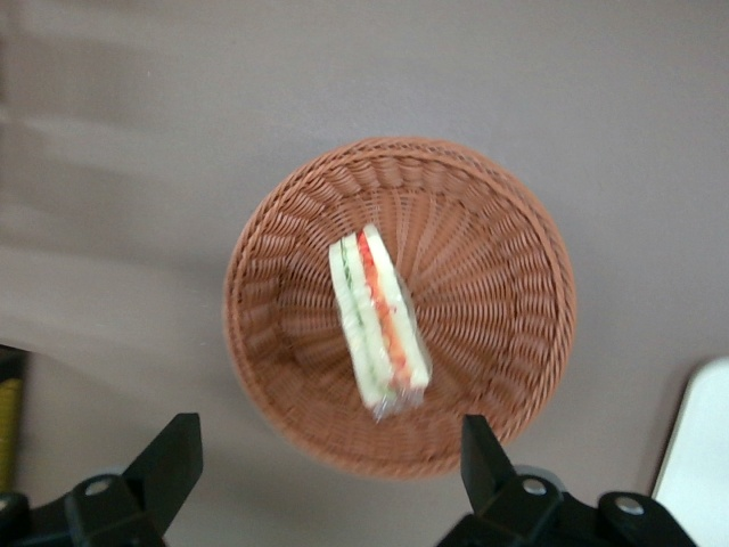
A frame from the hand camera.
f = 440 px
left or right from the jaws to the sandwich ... Right
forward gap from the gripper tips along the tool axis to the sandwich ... 16.4 centimetres
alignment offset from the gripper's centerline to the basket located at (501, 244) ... 13.4 centimetres right, 4.4 centimetres up
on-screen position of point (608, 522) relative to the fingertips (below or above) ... Below
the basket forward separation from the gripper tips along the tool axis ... 24.3 centimetres
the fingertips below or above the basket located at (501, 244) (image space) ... Below
